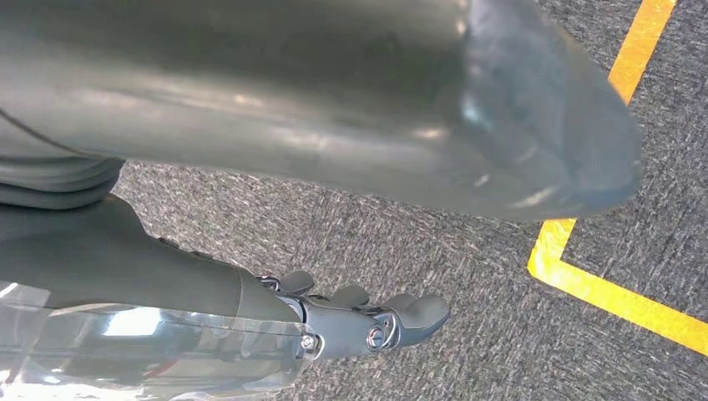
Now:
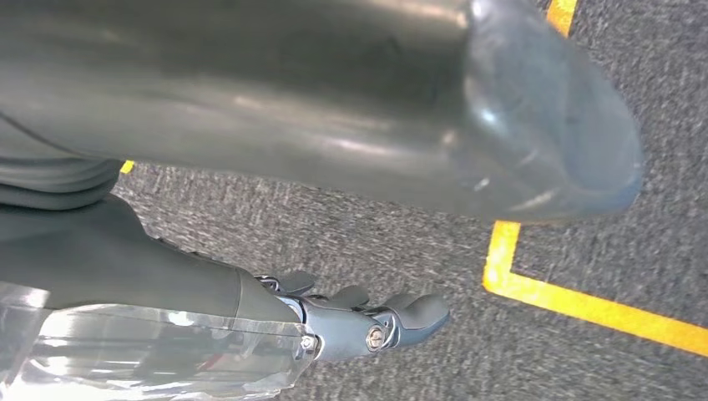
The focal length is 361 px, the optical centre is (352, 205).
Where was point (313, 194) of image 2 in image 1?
hidden
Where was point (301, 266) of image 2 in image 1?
[340, 221]
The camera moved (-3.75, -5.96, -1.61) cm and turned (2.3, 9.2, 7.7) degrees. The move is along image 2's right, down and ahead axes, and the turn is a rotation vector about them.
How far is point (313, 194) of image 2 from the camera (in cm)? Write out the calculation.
In image 1: hidden, so can't triangulate
Depth ~ 87.0 cm
